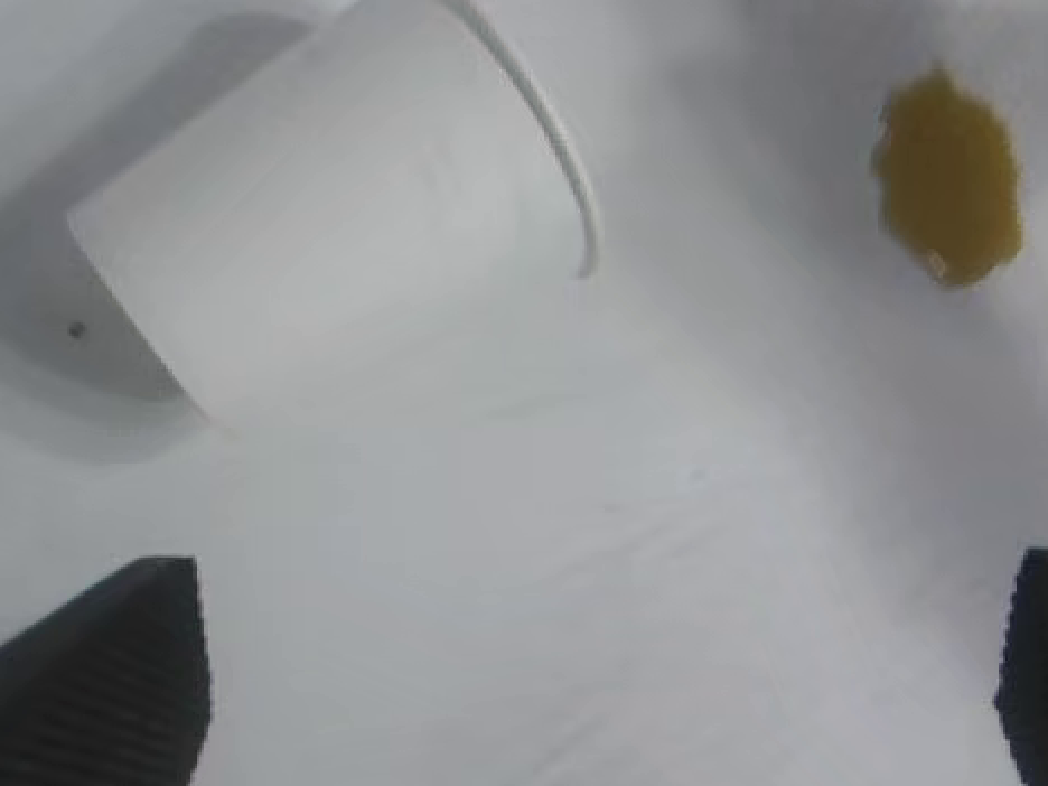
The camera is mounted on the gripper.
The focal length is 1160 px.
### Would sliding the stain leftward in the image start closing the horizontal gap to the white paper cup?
Yes.

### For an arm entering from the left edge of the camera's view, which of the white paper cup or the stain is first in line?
The white paper cup.

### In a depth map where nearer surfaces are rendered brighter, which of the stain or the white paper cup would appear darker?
The stain.

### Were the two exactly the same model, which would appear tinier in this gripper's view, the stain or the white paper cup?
The stain.

